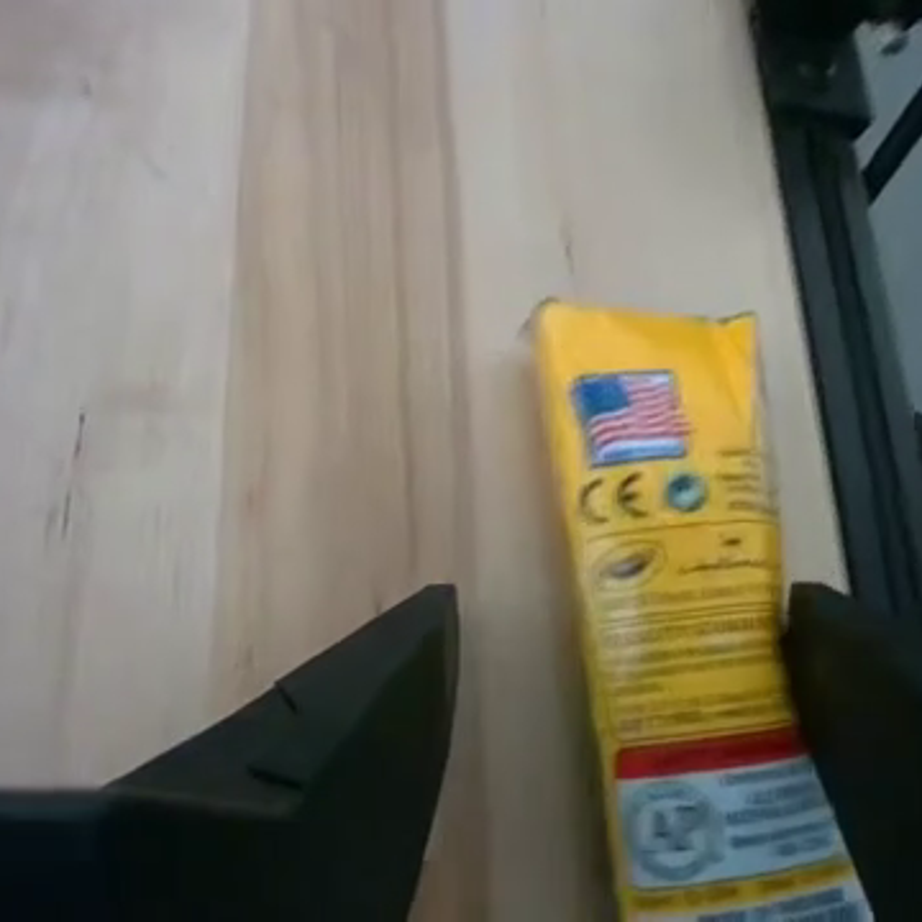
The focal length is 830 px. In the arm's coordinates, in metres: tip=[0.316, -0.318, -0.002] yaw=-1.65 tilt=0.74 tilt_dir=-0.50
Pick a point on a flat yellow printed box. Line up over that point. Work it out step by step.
Flat yellow printed box: at (679, 638)
Where the gripper would land: (629, 613)
Offset right in the image ≈ 0.002 m
Offset up in the image ≈ -0.004 m
Image right, in the arm's axes = (cos(yaw), sin(yaw)) = (cos(-1.65), sin(-1.65)) = (-0.079, -0.997)
Image up, in the arm's axes = (-sin(yaw), cos(yaw)) = (0.997, -0.079)
Move = offset right × image right + offset up × image up = 0.002 × (-0.079, -0.997) + (-0.004) × (0.997, -0.079) = (-0.004, -0.002) m
Target = tip + move = (0.316, -0.318) + (-0.004, -0.002) = (0.312, -0.320) m
Length of the move = √((-0.004)² + (-0.002)²) = 0.004 m
Already lined up (within 0.02 m)? 0.004 < 0.02, so yes
